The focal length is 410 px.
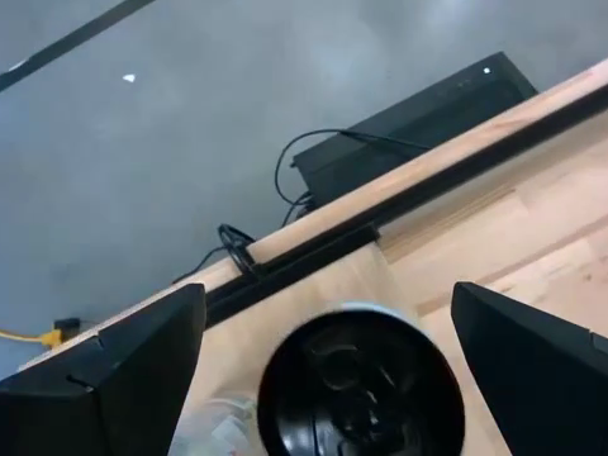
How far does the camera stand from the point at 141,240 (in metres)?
1.41

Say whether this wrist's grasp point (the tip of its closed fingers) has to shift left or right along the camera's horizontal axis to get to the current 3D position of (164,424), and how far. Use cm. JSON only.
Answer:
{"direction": "left", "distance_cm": 3.6}

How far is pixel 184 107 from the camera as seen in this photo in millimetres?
1468

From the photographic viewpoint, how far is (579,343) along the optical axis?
0.07 meters

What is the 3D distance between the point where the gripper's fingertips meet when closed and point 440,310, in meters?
0.32

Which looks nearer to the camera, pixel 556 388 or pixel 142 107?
pixel 556 388

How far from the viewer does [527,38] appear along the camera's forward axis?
1.32 m

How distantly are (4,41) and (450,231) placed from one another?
79.08 inches

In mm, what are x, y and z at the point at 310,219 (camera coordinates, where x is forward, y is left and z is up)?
(422, -7, 8)

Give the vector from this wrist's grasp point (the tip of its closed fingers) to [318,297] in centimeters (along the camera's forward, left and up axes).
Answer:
(15.8, -0.2, -2.5)

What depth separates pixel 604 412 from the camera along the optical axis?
2.44 inches

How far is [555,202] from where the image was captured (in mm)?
395

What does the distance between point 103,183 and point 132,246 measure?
0.883ft

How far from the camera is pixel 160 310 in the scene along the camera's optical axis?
0.279 feet

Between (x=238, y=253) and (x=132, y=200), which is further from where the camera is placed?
(x=132, y=200)

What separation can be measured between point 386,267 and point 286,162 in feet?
3.73

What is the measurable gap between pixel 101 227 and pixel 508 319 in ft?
5.09

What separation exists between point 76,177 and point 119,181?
0.588 feet

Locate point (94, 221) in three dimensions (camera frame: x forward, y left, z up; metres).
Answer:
(1.446, 0.750, 0.025)

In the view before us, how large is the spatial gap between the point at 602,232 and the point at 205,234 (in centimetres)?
116.1

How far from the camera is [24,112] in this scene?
157.3 centimetres

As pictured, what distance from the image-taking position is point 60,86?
1.57m

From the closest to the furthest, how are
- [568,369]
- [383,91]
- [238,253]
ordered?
[568,369] → [238,253] → [383,91]

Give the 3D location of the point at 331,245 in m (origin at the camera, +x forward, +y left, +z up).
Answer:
(0.402, -0.026, -0.017)

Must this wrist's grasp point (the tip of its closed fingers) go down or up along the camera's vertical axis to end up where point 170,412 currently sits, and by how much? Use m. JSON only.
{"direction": "down", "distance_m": 0.018}

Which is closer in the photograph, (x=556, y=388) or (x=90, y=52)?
(x=556, y=388)

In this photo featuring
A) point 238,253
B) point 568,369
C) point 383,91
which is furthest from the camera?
point 383,91
